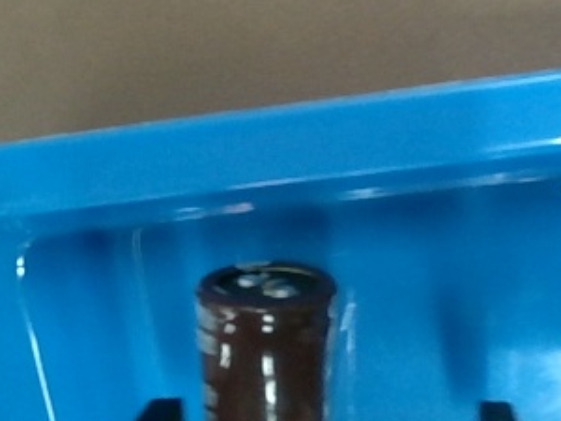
How far is the brown electrolytic capacitor near x=266, y=412 to pixel x=518, y=382 (centimetres)? Round it. Around 6 centimeters.
what depth is the brown electrolytic capacitor near x=266, y=412 at
I need it in centimetres. Round it. Depth: 15 centimeters.
If I'm looking through this camera, how far away is pixel x=518, y=382 (centimetres)? Round it. Around 16 centimeters.
How far is pixel x=483, y=354 to pixel x=500, y=275 (centimetres)? Round it. roughly 2 centimeters
In this image, which is closer: pixel x=167, y=193 or pixel x=88, y=70? Pixel x=167, y=193 is the nearer one.
